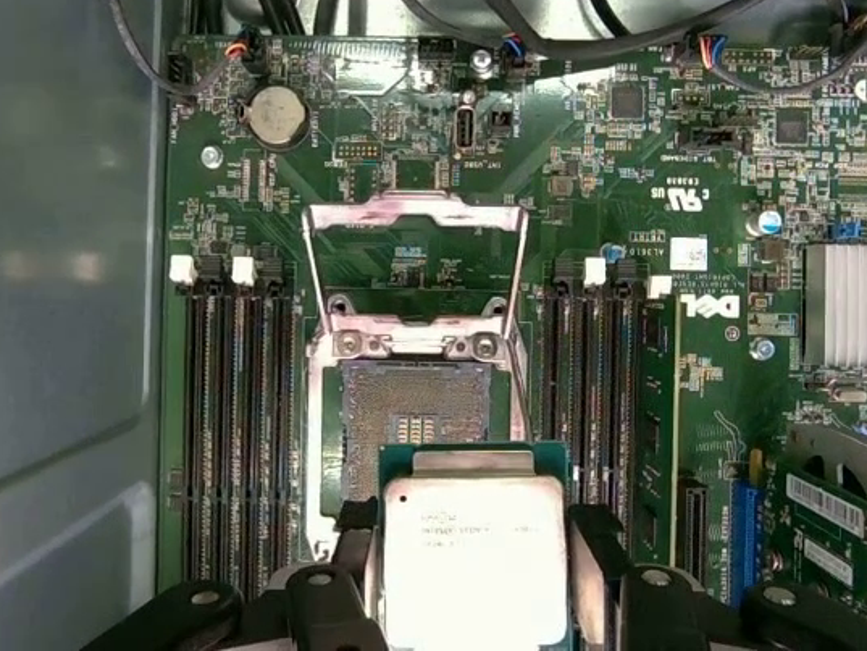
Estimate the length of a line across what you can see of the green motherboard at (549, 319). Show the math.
Actual size: about 22.3 cm
Edges: (166, 313), (803, 324)
Size in the image = sqrt((803 - 166)^2 + (324 - 313)^2) = 637 px
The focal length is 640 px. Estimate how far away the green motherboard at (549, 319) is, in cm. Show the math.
Depth = focal length * actual size / size in the image = 640 * 22.3 / 637 = 22.4 cm
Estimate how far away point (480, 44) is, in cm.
21.3
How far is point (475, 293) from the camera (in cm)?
22.4
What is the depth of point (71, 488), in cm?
17.7
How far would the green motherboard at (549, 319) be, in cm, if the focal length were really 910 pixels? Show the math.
Depth = focal length * actual size / size in the image = 910 * 22.3 / 637 = 31.9 cm
